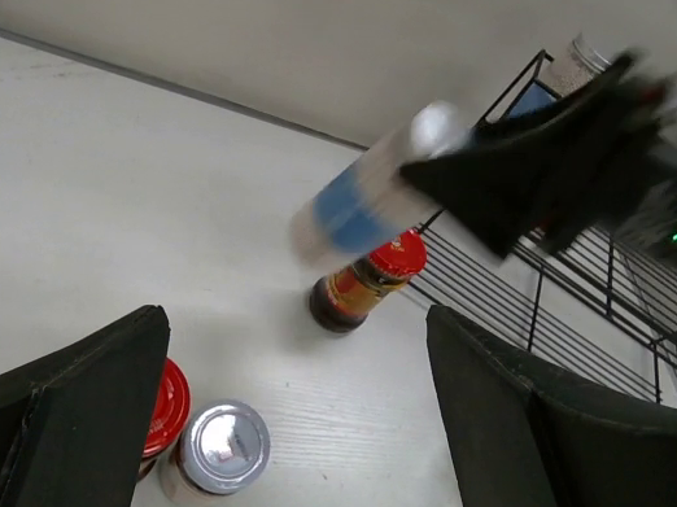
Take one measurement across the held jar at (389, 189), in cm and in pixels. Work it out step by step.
Real size ~ 14.8 cm
Edges: (303, 262), (467, 125)
Apparent size = sqrt((467 - 303)**2 + (262 - 125)**2) = 214 px
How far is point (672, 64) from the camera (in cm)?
66.5
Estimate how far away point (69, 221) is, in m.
0.48
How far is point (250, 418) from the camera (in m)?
0.35
